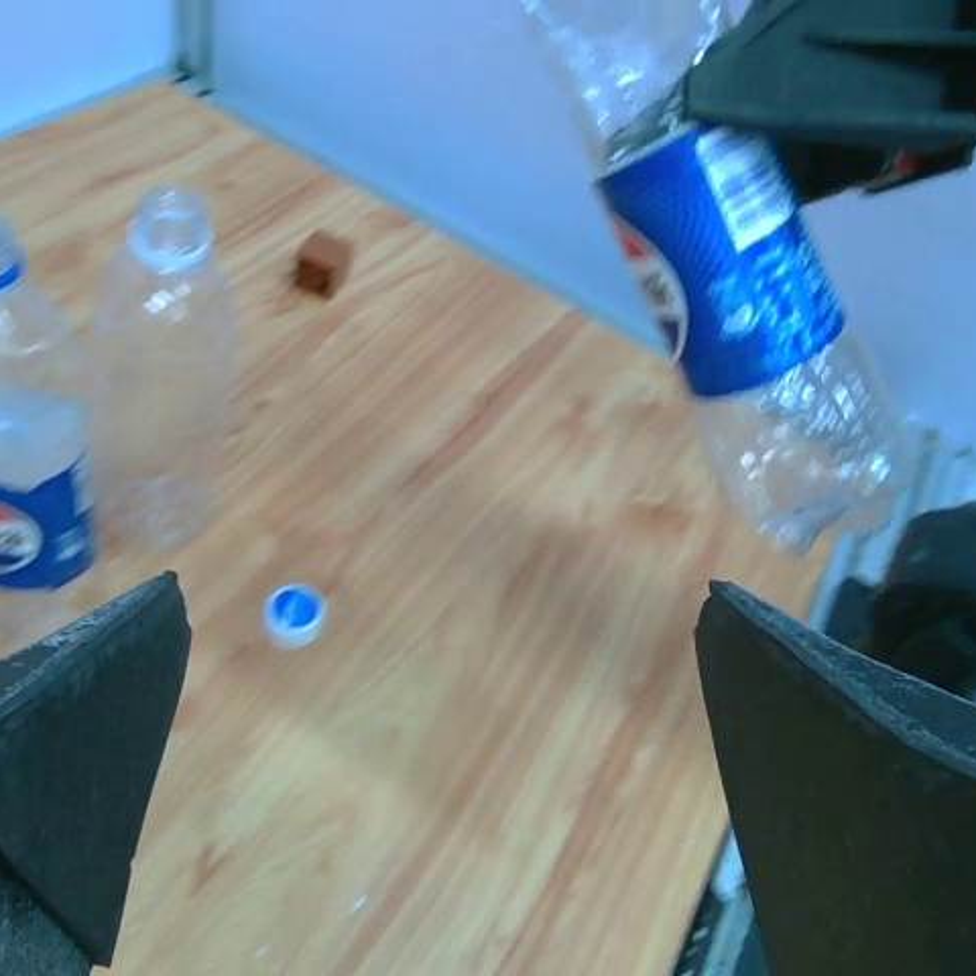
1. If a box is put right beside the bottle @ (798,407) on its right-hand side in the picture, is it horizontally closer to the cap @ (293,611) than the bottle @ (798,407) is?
no
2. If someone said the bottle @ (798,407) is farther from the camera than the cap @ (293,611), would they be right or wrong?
wrong
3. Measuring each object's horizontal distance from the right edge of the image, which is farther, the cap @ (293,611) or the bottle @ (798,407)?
the cap
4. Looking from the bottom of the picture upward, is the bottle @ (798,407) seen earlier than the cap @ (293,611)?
no
